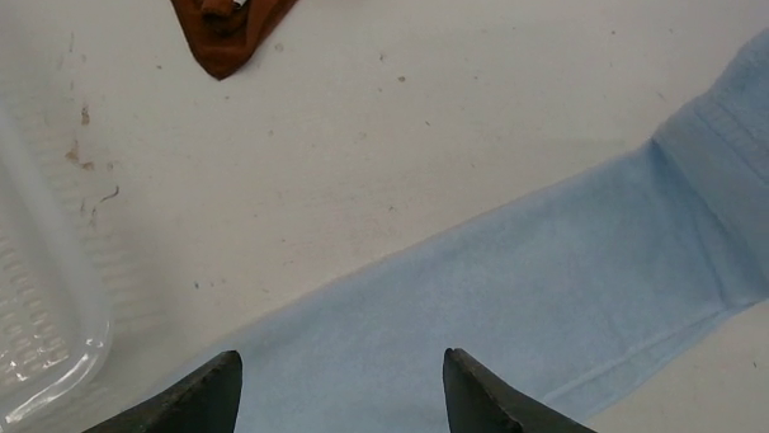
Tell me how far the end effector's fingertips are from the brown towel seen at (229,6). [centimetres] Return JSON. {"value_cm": 35.1}
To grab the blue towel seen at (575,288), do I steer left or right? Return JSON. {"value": "right"}
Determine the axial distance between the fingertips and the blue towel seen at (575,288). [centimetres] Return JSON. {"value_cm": 18.2}
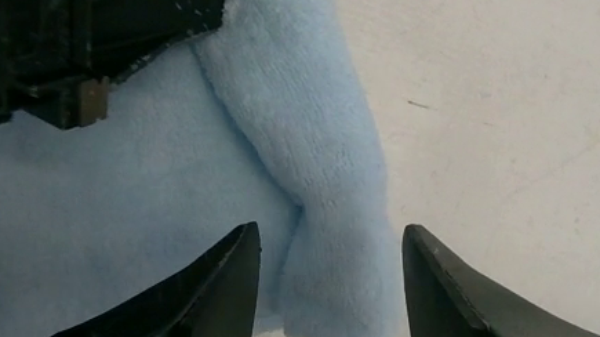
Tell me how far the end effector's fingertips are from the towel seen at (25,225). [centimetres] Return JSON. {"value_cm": 10.8}
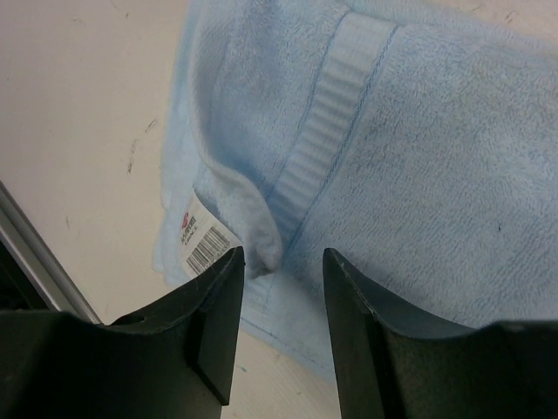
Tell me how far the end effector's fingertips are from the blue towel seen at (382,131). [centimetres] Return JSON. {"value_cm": 6.9}
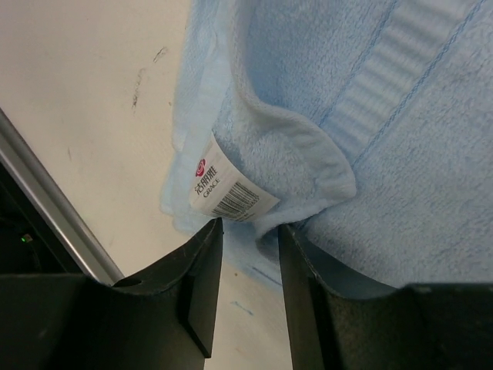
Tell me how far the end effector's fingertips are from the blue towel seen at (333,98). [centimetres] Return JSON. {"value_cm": 7.0}
